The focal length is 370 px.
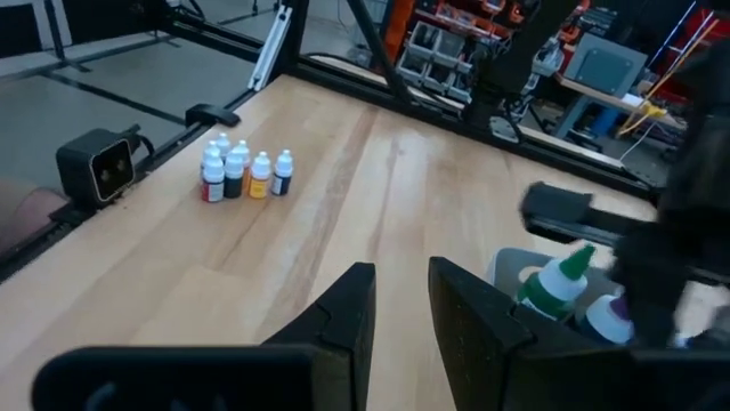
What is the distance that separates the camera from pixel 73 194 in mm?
288

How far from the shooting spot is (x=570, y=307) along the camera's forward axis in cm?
24.8

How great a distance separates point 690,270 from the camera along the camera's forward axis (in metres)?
0.17

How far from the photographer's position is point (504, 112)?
26.23 inches

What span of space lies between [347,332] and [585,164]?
77.2cm

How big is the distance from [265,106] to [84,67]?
2.23 meters

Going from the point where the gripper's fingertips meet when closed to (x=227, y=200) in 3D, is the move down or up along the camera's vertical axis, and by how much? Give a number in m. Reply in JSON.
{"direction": "up", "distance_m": 0.025}

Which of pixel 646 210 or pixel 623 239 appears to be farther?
pixel 646 210

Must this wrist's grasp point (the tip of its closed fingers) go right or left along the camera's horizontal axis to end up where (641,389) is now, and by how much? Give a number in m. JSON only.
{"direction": "right", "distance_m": 0.017}

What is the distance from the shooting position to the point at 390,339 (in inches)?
11.27

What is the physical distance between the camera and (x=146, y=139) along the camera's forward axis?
0.37 meters

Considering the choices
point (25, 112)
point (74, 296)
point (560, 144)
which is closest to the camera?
point (74, 296)

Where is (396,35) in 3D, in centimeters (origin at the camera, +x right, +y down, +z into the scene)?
(18.9, -108.8, 234.8)

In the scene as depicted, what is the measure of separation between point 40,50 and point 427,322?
2.64m

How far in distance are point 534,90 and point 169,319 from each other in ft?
7.43

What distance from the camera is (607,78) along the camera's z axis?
1979mm

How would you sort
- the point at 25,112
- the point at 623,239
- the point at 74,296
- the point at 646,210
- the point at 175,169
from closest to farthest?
the point at 623,239
the point at 74,296
the point at 175,169
the point at 646,210
the point at 25,112

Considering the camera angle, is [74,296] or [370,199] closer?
[74,296]

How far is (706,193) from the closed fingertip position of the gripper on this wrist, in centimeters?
16.9

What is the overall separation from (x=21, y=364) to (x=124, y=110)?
2.06m

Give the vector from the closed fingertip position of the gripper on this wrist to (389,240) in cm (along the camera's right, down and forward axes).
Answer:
(1.3, 1.5, 27.0)

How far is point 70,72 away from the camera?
201.6 centimetres

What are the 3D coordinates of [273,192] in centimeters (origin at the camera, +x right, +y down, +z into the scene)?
(-9.7, -1.5, 38.6)

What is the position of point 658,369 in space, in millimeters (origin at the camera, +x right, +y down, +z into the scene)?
(28, 16, 35)

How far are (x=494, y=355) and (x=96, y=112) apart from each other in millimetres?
2241

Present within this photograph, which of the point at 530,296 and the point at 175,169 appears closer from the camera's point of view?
the point at 530,296

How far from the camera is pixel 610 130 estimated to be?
360.3 centimetres
